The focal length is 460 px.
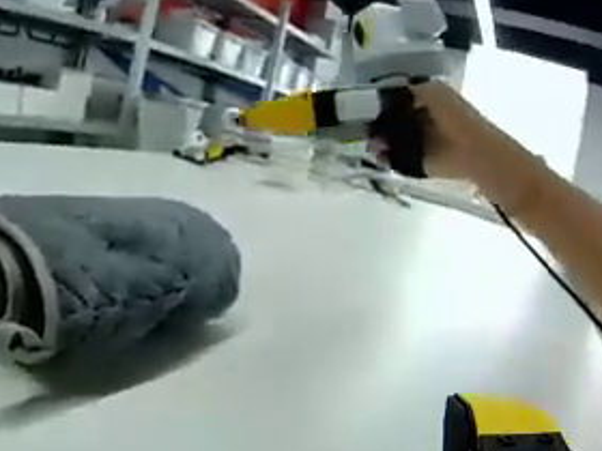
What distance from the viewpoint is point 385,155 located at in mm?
387

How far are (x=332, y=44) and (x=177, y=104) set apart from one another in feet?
9.488

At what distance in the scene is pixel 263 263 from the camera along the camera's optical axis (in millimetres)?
516

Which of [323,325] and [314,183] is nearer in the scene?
[323,325]

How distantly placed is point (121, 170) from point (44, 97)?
1.624 m

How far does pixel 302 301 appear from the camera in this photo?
432 mm

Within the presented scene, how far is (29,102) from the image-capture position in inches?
76.72

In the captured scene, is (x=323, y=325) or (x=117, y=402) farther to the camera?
(x=323, y=325)

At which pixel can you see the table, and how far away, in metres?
(342, 441), 0.234 metres

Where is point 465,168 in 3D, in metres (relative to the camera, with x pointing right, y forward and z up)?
(0.137, 0.356, 0.044)

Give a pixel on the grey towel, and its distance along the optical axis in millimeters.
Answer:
(91, 273), 202 millimeters

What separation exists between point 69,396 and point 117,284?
0.064m

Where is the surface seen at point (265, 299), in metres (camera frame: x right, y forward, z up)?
(-0.031, 0.413, -0.067)

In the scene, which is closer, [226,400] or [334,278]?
[226,400]

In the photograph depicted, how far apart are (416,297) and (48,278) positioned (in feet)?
1.458

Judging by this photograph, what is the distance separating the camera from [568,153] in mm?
5160

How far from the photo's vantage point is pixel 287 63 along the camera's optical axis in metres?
4.116

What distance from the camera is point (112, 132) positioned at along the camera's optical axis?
2.360 meters

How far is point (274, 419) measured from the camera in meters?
0.238
